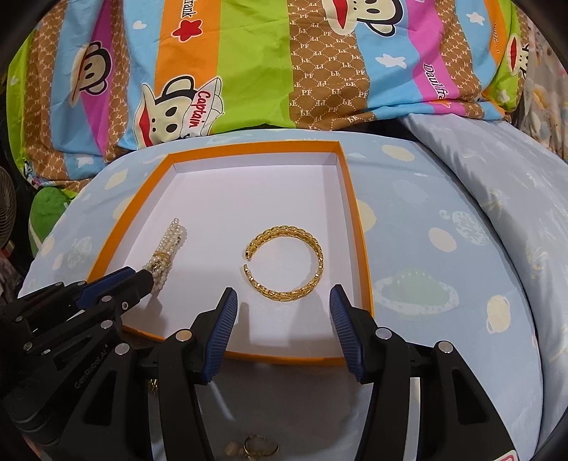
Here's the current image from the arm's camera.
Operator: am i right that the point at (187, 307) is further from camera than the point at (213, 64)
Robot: Nope
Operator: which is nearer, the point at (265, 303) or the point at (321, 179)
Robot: The point at (265, 303)
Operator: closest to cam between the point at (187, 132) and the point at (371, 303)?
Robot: The point at (371, 303)
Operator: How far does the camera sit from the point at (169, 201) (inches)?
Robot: 8.7 inches
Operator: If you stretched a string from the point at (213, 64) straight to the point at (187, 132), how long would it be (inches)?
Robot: 6.1 inches
